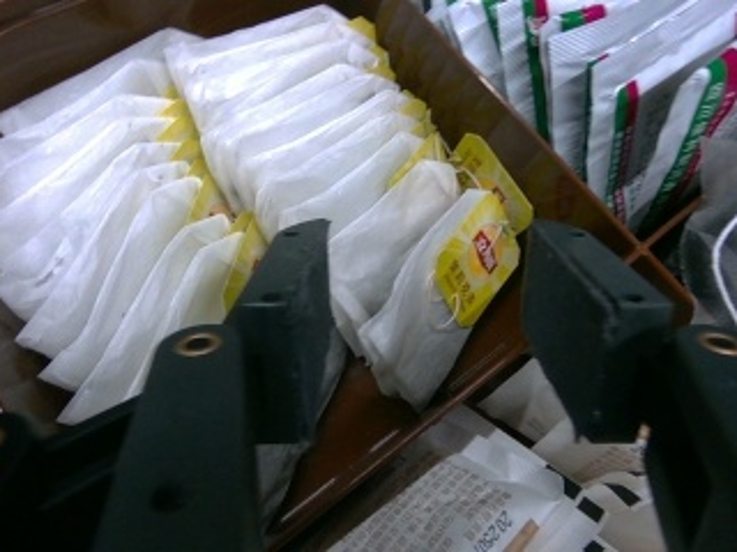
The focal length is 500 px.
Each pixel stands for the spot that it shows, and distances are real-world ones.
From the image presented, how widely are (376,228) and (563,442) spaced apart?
6.8 centimetres

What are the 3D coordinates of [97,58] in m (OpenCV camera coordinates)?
(-0.071, -0.057, 0.134)

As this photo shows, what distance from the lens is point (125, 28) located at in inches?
5.23

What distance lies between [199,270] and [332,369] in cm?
4.4

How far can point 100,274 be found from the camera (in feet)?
0.377

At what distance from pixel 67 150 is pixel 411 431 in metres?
0.106

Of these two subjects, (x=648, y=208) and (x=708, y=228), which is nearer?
(x=708, y=228)

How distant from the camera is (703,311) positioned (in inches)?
4.14

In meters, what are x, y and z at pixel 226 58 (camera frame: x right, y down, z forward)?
(-0.038, -0.059, 0.137)

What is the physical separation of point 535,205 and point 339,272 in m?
0.056

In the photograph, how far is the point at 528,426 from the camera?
12.1 centimetres

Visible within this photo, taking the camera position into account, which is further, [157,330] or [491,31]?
[491,31]

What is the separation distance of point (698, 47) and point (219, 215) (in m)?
0.135

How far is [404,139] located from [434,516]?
0.313ft

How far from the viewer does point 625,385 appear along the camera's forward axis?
0.244 ft

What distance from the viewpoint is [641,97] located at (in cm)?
12.7

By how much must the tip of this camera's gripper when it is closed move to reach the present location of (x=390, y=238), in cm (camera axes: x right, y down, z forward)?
(-1.0, -1.7, 2.1)

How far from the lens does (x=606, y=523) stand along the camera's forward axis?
0.317 feet

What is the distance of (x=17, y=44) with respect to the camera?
0.119 metres

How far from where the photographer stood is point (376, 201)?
133mm

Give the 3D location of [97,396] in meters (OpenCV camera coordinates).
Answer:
(-0.056, 0.025, 0.106)

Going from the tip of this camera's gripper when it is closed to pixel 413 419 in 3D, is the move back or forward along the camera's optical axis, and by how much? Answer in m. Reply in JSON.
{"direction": "forward", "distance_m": 0.022}

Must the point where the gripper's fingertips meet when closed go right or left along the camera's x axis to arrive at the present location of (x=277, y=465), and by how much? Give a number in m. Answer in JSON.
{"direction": "left", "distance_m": 0.037}

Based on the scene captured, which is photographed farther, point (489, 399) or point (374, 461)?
point (489, 399)

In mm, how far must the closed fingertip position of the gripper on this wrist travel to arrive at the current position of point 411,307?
10
